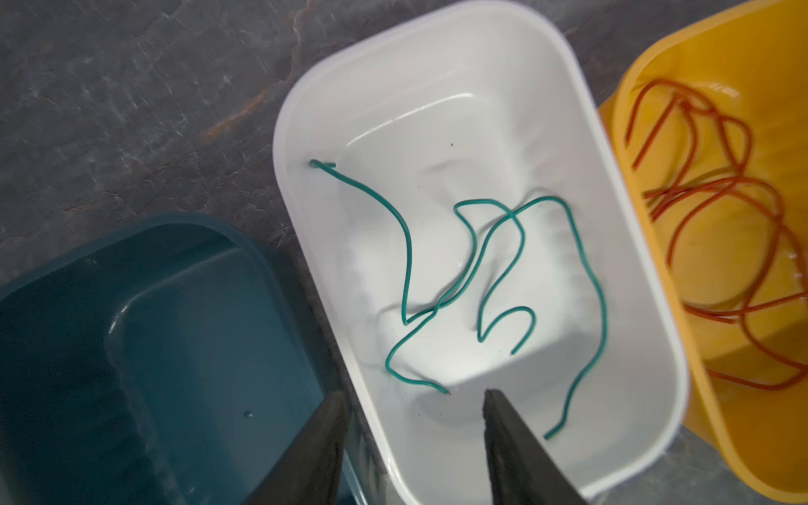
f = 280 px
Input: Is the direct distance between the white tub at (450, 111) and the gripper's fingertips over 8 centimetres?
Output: yes
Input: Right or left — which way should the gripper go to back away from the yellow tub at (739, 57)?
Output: left
